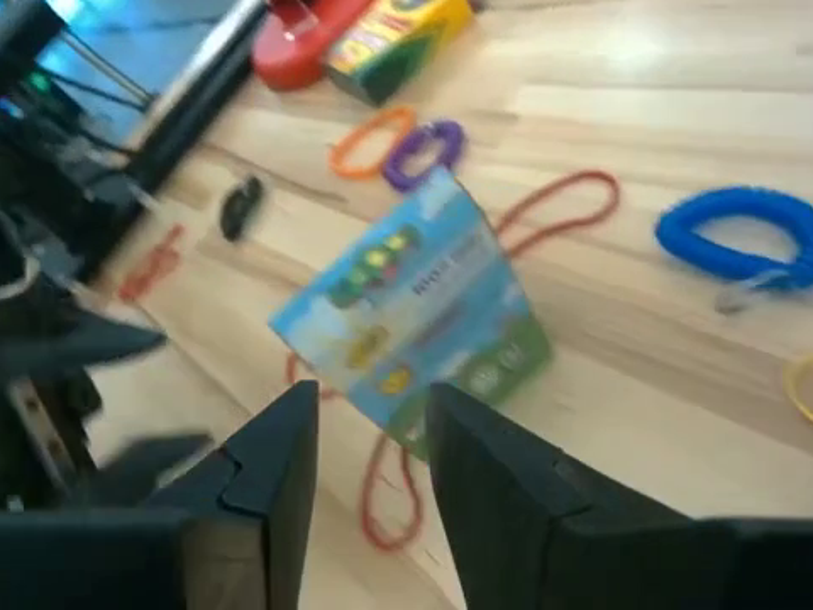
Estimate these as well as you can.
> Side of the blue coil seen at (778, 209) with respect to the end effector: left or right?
Right
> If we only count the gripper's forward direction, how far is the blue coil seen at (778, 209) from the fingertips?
4.2 inches
